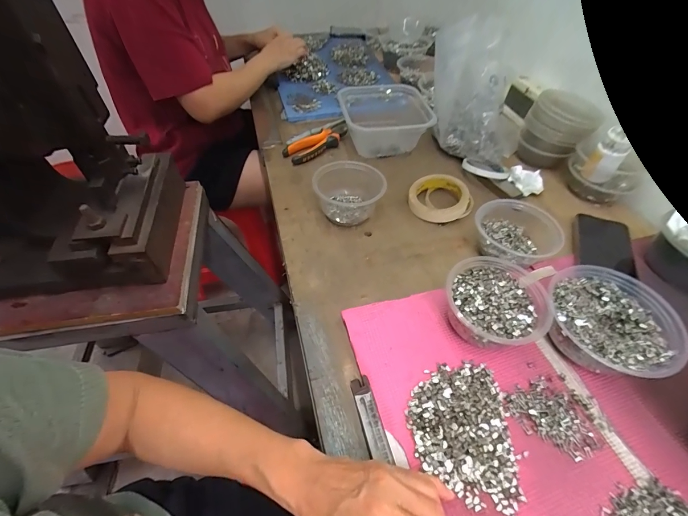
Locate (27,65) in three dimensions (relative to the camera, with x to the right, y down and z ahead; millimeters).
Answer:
(-299, -182, 306)

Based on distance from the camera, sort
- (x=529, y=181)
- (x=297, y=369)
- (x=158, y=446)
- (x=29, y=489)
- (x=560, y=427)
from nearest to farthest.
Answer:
1. (x=29, y=489)
2. (x=158, y=446)
3. (x=560, y=427)
4. (x=529, y=181)
5. (x=297, y=369)

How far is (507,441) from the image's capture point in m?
0.33

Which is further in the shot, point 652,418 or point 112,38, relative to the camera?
point 112,38

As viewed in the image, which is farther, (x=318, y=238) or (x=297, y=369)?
(x=297, y=369)

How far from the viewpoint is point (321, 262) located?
1.605 ft

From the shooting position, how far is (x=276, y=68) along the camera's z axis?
84.5 cm

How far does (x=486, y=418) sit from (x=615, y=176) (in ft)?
1.58

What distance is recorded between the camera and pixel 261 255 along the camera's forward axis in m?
1.32

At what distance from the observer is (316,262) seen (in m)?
0.49

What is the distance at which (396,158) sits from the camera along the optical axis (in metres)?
0.66

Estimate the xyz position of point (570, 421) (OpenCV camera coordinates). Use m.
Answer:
(0.240, 0.172, 0.342)

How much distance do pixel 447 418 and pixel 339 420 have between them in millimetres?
114

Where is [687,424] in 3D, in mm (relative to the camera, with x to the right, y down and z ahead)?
(359, 174, 339)

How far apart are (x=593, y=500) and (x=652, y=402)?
0.445ft

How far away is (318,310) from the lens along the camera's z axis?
17.16 inches

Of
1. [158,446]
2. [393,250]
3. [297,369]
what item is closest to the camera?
[158,446]

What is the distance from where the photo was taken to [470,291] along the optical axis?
0.39 metres

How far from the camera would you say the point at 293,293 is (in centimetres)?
45.4

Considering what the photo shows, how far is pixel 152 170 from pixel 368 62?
2.210 ft

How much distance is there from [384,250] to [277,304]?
0.62 metres

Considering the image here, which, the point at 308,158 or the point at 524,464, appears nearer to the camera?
the point at 524,464

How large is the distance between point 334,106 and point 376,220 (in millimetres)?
362
